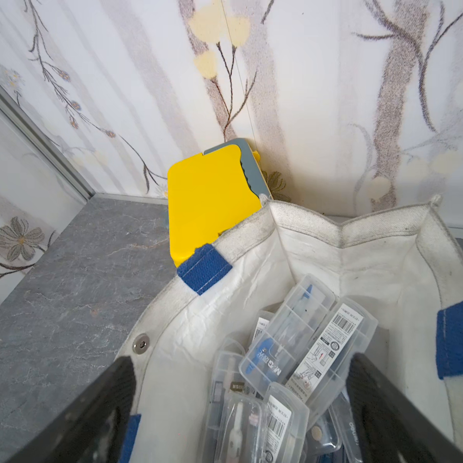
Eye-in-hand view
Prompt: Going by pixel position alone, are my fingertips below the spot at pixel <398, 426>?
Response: No

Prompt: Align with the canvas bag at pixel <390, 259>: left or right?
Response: Right

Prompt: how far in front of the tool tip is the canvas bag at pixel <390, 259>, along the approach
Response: 12.9 cm

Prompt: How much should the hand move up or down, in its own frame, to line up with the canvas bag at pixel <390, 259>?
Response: 3.8 cm down

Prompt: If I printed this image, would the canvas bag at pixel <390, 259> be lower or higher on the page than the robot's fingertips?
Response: Higher

